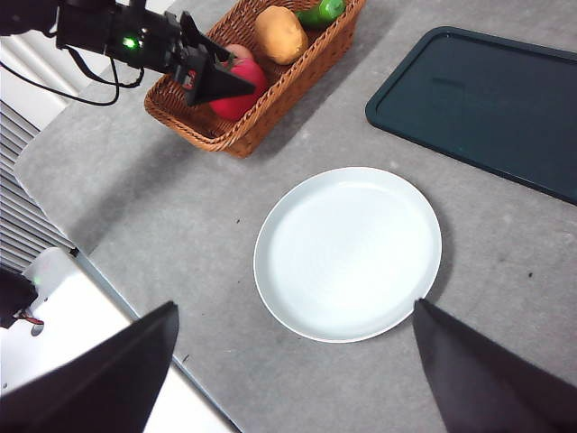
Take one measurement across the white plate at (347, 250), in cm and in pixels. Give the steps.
Real size ≈ 18.3 cm
Edge pixels: (288, 328), (405, 181)
Apparent size = √((405 - 288)² + (328 - 181)²) = 188 px
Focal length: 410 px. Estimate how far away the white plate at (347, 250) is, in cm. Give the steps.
Depth = focal length × real size / apparent size = 410 × 18.3 / 188 = 39.9 cm
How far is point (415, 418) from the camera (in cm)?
31.9
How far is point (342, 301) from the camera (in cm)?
38.1
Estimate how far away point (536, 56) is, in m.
0.440
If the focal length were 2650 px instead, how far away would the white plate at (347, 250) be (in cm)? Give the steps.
Depth = focal length × real size / apparent size = 2650 × 18.3 / 188 = 258.0 cm
